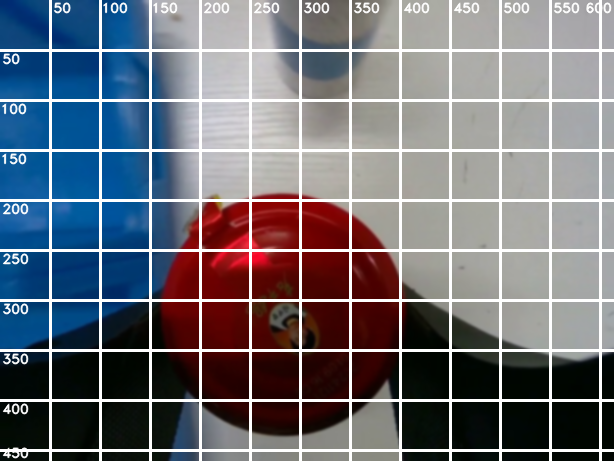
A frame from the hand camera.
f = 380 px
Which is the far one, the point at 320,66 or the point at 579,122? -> point at 579,122
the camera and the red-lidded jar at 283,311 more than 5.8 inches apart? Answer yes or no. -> No.
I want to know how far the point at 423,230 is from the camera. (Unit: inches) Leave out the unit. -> 10.7
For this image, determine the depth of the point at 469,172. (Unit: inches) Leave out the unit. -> 10.6
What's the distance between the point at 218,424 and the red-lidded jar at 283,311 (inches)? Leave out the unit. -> 8.8
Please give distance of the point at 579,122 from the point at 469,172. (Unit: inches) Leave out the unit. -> 3.5
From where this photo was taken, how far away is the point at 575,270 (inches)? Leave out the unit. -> 10.9
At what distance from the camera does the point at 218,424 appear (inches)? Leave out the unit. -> 11.0
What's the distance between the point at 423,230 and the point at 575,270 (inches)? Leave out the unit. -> 4.7
